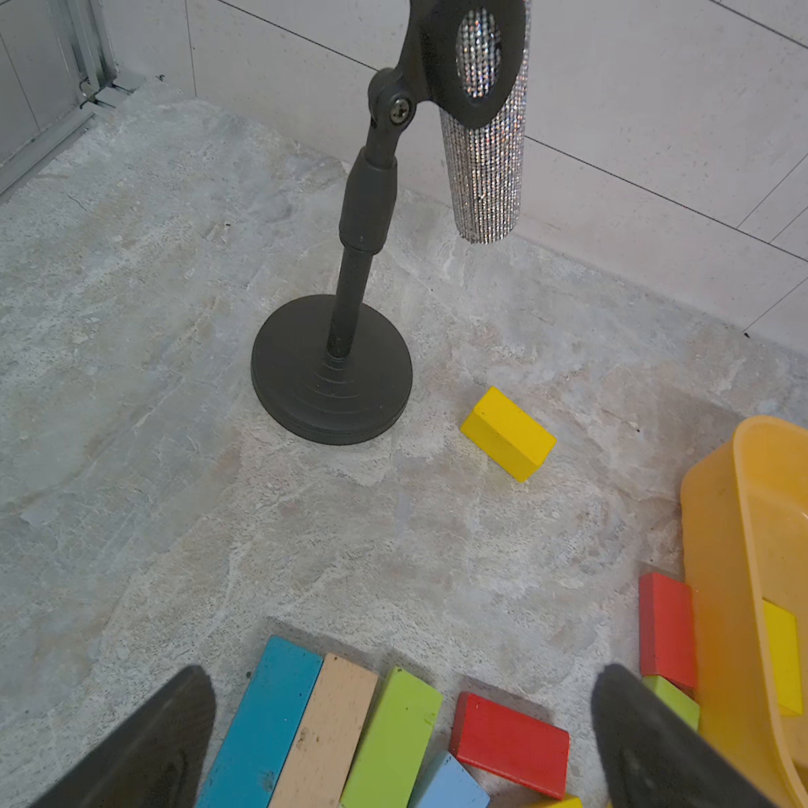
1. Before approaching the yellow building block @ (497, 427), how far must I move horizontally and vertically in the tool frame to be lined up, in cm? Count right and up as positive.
6.0, -5.0
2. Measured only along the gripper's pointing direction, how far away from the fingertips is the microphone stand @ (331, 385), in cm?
20.7
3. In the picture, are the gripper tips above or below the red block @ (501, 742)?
Above.
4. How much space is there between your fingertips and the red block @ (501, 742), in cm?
17.2
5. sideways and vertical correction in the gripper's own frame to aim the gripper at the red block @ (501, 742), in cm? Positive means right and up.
4.8, -14.8
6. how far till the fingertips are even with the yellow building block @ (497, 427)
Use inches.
7.9
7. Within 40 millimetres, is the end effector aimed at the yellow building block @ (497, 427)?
Nope.
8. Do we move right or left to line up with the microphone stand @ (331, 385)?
left
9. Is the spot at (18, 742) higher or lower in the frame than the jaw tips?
Lower.
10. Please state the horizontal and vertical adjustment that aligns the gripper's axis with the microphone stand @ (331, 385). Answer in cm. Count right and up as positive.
-4.8, -2.4
